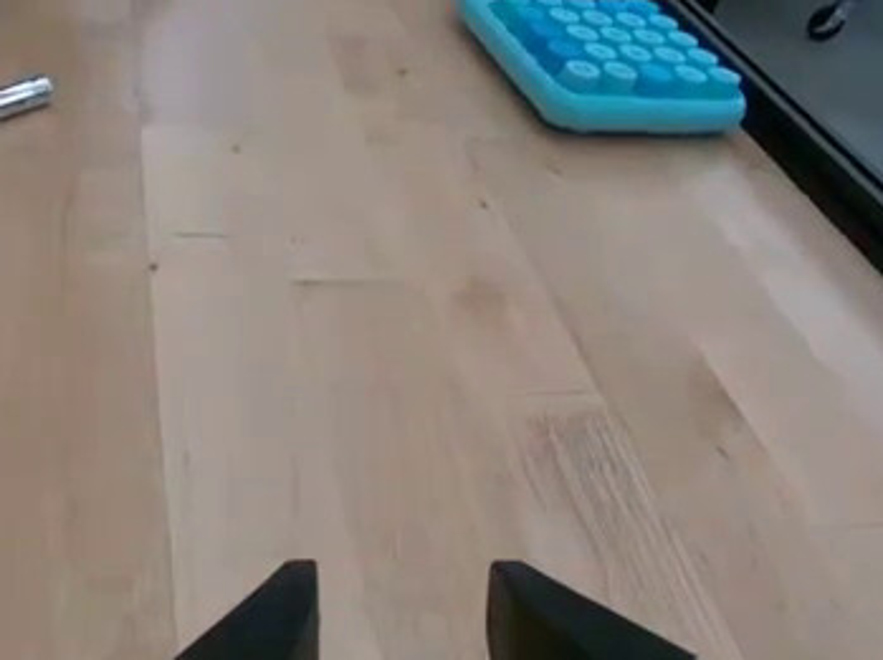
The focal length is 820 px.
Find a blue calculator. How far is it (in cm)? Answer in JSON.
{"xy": [613, 72], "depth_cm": 36.2}
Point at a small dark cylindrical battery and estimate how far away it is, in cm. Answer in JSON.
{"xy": [16, 97], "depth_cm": 31.5}
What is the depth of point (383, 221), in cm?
30.8
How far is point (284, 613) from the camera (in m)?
0.087
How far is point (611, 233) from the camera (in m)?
0.327
